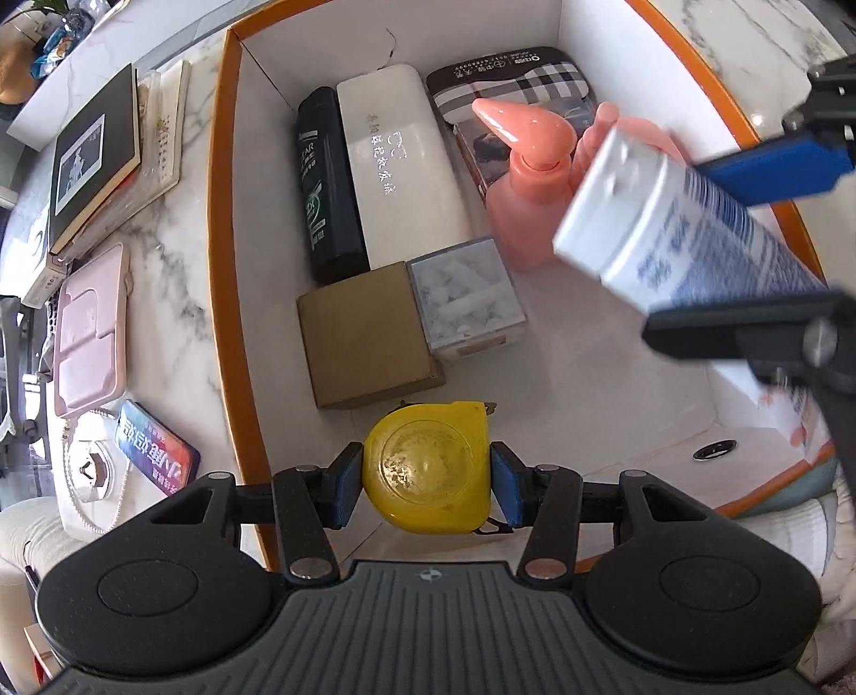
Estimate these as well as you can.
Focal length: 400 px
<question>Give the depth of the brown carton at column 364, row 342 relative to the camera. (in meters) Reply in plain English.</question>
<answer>The brown carton at column 364, row 342 appears at a camera distance of 0.187 m.</answer>
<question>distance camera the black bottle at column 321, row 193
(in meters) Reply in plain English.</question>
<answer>The distance from the camera to the black bottle at column 321, row 193 is 0.213 m.</answer>
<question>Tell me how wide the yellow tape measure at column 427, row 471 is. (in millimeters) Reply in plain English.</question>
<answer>To fit around the yellow tape measure at column 427, row 471, the fingers should spread 42 mm.</answer>
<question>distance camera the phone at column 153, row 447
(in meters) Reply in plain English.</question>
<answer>From the viewpoint of this photo, the phone at column 153, row 447 is 0.243 m away.</answer>
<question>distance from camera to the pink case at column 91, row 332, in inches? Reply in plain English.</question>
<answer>The pink case at column 91, row 332 lies at roughly 10.5 in from the camera.</answer>
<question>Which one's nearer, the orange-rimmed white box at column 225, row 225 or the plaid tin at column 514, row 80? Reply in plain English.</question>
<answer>The orange-rimmed white box at column 225, row 225 and the plaid tin at column 514, row 80 differ in depth, and the closer of them is the orange-rimmed white box.</answer>
